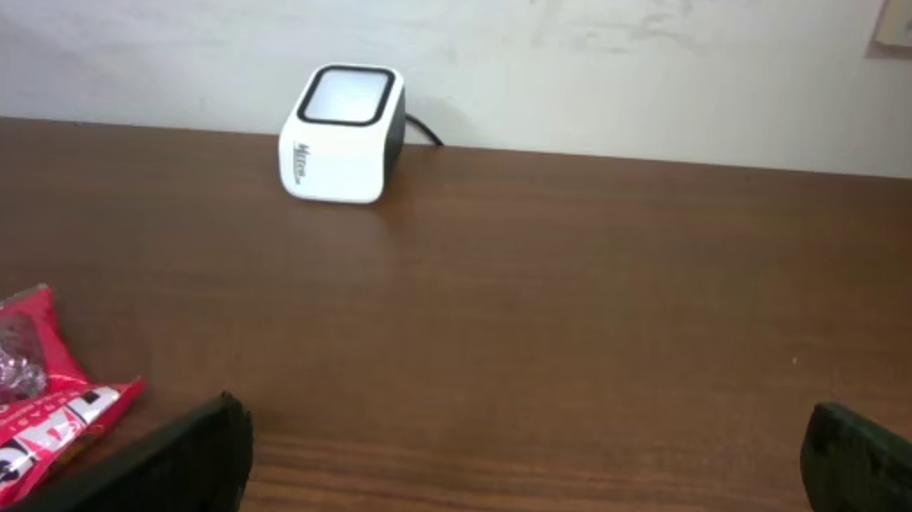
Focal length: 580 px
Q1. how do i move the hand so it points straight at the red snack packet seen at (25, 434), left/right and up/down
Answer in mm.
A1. Left 215 mm, then down 116 mm

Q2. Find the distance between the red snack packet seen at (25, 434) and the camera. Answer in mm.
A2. 246 mm

